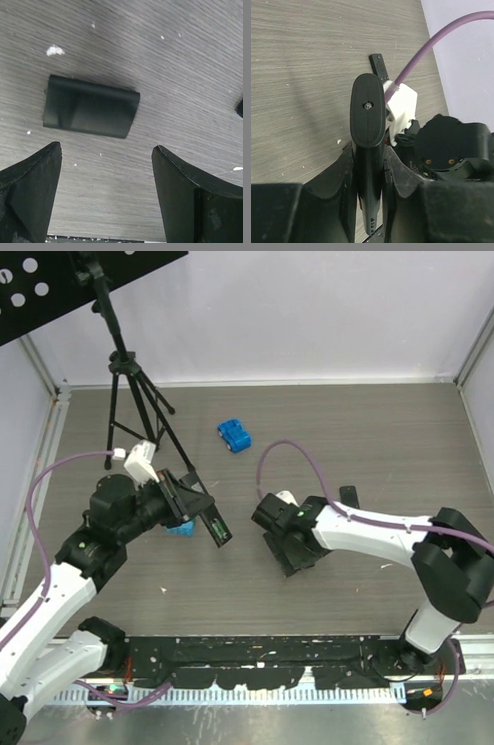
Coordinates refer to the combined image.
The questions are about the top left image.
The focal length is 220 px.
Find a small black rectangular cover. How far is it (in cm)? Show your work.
Location: (91, 106)
Edges: (45, 100), (135, 116)
Size in the image = √((135 - 45)² + (116 - 100)²) = 91 px
Physical size ≈ 6.3 cm
Depth = focal length × physical size / size in the image = 220 × 6.3 / 91 = 15.2 cm
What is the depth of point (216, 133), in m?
0.201
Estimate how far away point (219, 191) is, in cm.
6.6
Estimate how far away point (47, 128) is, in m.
0.160
